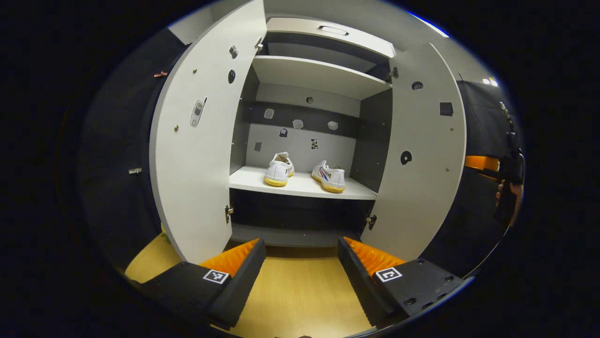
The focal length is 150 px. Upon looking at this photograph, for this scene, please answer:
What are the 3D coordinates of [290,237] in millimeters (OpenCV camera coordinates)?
(-27, 248, 441)

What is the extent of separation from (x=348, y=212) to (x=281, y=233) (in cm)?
31.0

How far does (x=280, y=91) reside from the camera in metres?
0.59

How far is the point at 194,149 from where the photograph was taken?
200 millimetres

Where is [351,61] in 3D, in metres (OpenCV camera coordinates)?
(0.245, -0.582, 0.490)

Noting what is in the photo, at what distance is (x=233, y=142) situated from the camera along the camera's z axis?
42.5 cm

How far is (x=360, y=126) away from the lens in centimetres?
62.7

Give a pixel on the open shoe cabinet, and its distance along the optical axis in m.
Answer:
(323,77), 0.468 m

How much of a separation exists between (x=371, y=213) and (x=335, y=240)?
15.9cm

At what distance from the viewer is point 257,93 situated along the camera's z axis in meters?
0.58

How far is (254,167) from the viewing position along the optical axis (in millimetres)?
630

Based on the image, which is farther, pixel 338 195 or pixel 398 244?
pixel 338 195

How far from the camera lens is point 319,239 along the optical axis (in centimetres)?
44.5

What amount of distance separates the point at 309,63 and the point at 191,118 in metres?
0.42

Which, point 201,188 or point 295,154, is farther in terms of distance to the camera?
point 295,154

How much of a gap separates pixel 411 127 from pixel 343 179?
261 mm

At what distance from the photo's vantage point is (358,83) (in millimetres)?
459

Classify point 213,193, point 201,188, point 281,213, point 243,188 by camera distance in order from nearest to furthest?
1. point 201,188
2. point 213,193
3. point 243,188
4. point 281,213
